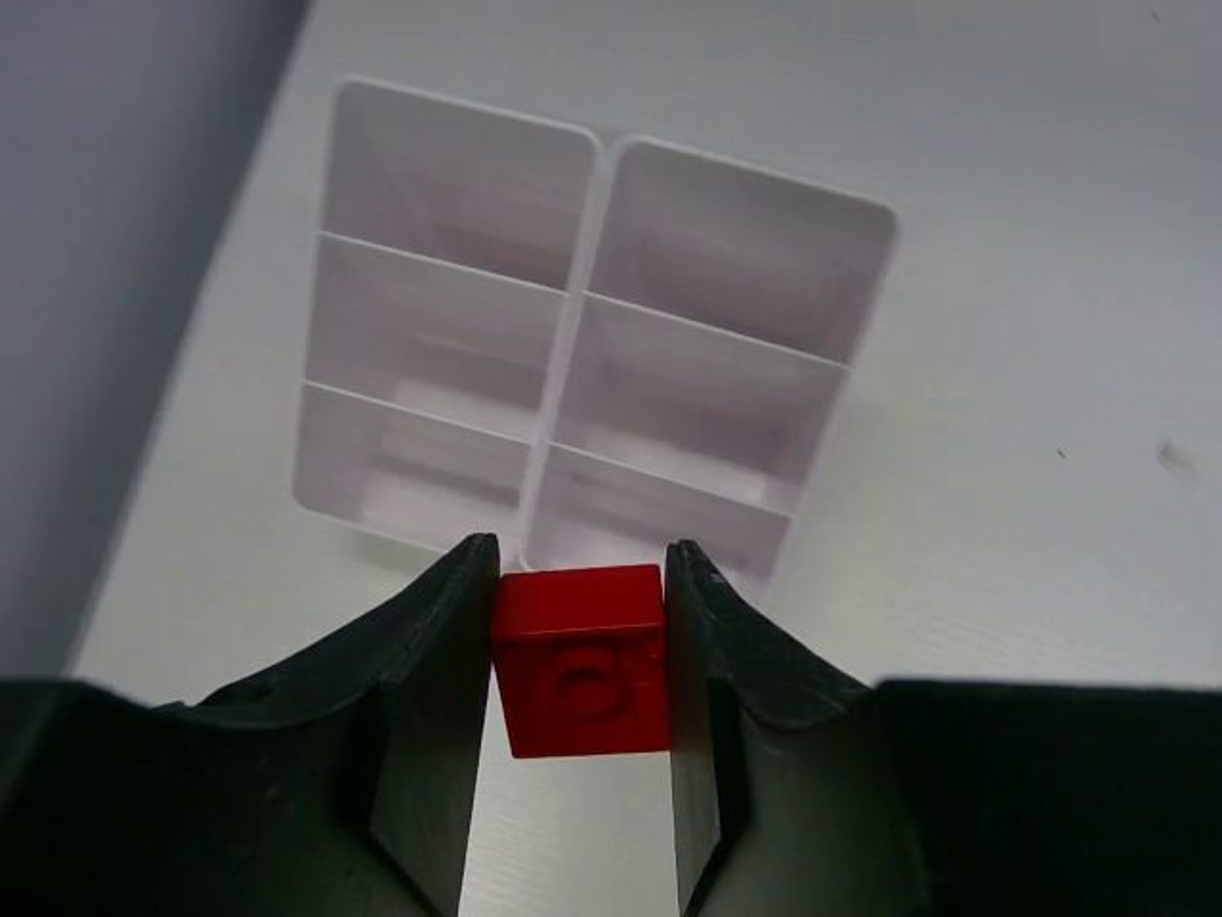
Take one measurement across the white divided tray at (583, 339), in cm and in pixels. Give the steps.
Actual size: about 19.1 cm
Edge pixels: (315, 298), (835, 402)
Size in the image = sqrt((835 - 315)^2 + (402 - 298)^2) = 530 px
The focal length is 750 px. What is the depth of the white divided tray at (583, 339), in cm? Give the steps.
Distance from the camera = focal length * actual size / size in the image = 750 * 19.1 / 530 = 27.0 cm
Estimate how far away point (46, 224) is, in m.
0.33
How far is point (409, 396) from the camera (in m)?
0.36
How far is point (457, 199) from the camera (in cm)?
30.4
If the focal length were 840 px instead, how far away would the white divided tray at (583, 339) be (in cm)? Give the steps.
Distance from the camera = focal length * actual size / size in the image = 840 * 19.1 / 530 = 30.3 cm
